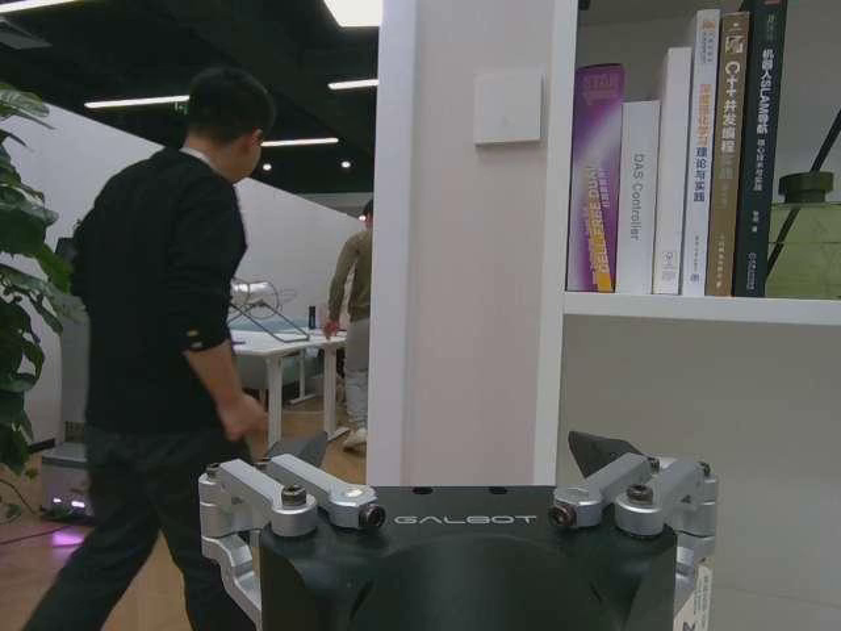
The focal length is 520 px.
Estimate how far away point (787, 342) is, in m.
0.58
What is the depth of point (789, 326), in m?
0.58
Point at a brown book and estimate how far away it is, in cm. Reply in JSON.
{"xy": [723, 146], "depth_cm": 42.9}
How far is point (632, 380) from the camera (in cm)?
62.9
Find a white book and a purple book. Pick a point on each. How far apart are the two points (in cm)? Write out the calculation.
White book: at (639, 196), depth ≈ 45.5 cm
Purple book: at (597, 178), depth ≈ 46.5 cm
Difference in the image plane ≈ 3.9 cm
Depth difference = 46.5 − 45.5 = 1.0 cm
Total distance = √(difference in the image plane² + depth difference²) = √(3.9² + 1.0²) = 4.0 cm
